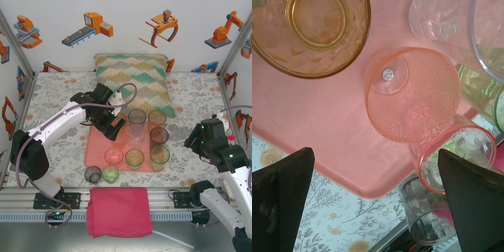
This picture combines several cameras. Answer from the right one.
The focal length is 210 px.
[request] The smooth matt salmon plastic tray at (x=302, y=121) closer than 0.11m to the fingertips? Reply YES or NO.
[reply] NO
